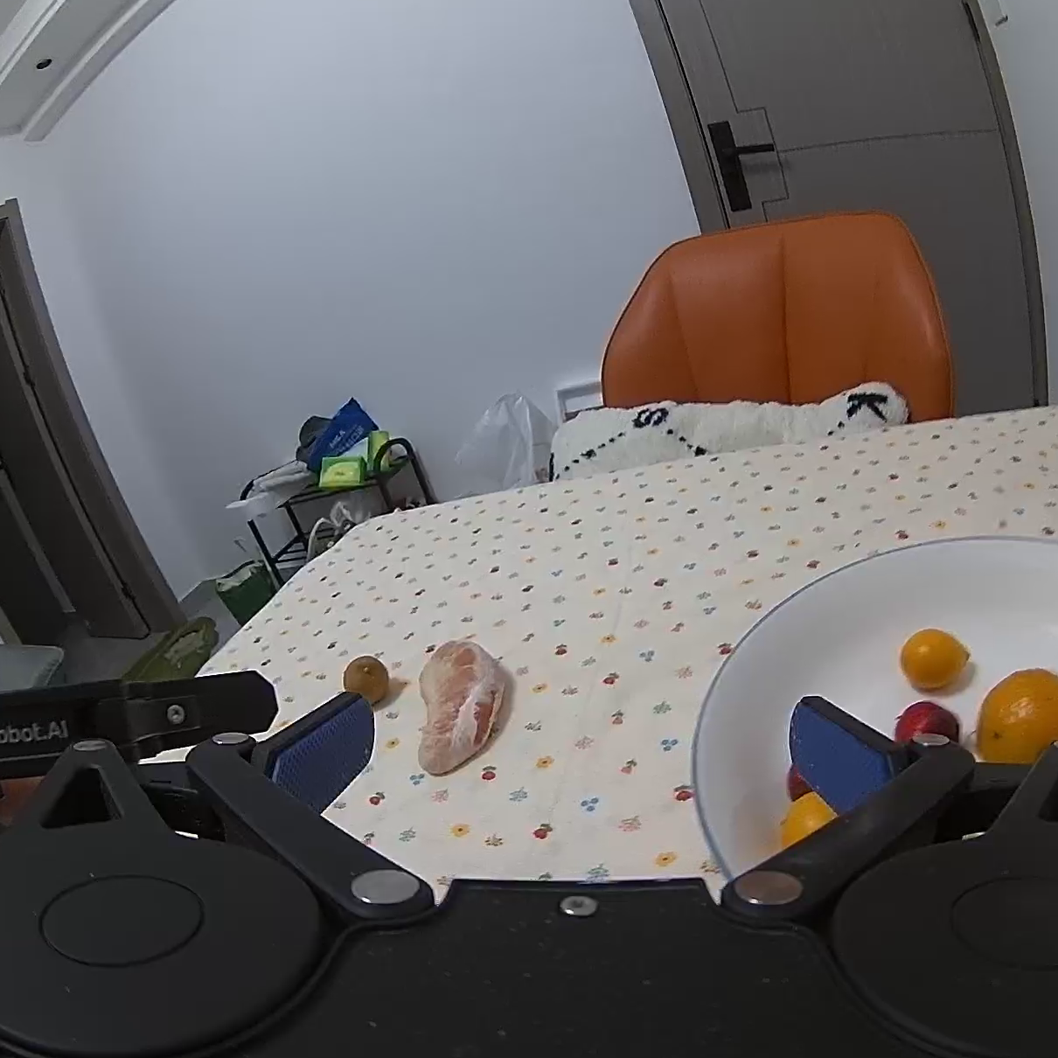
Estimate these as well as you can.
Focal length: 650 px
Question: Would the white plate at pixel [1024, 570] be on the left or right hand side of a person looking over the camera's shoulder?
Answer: right

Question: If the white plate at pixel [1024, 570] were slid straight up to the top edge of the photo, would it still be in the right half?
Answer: yes

